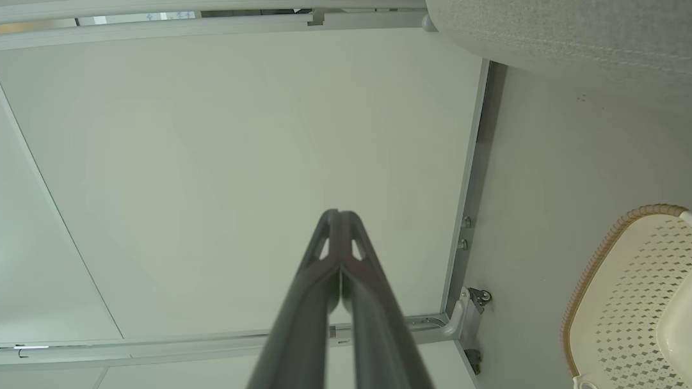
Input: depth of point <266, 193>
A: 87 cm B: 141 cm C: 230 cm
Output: A
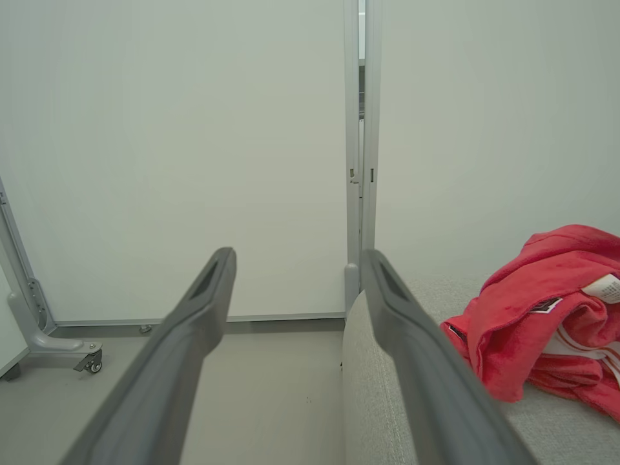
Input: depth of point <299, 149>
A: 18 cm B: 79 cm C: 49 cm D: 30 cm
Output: B
